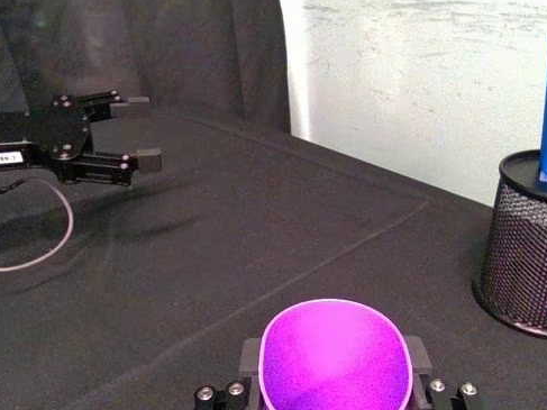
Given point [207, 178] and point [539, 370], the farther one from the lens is point [207, 178].
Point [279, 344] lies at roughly 163 mm from the camera.
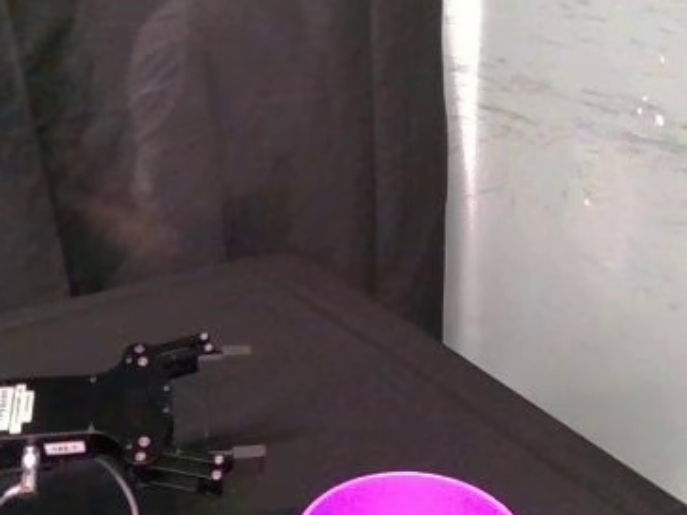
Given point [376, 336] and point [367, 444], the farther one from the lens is point [376, 336].
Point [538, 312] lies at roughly 1007 mm from the camera.
